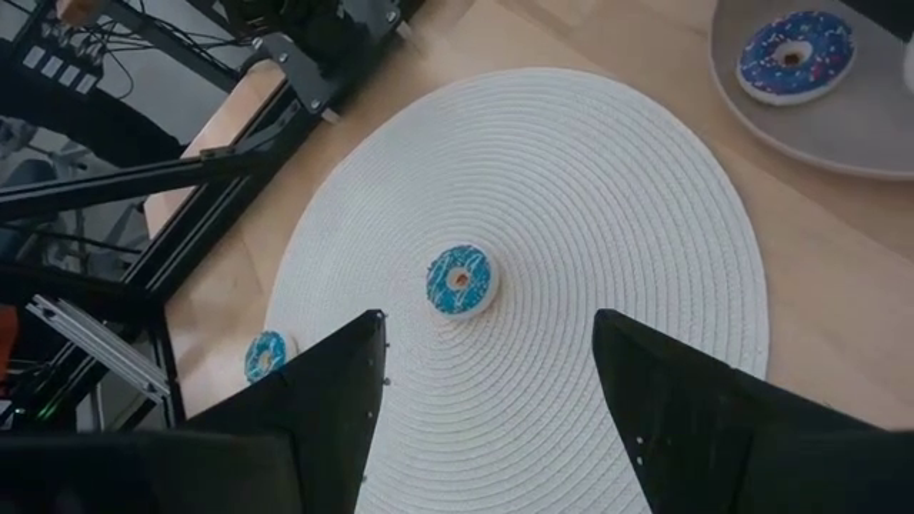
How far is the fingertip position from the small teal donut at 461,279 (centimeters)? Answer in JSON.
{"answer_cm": 18.7}
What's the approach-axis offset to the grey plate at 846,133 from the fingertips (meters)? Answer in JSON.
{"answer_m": 0.134}
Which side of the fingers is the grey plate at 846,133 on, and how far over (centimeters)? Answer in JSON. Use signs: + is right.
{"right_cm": 17.9}
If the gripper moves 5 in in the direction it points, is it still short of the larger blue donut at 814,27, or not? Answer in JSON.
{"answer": true}
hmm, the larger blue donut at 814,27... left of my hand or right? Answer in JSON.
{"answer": "right"}
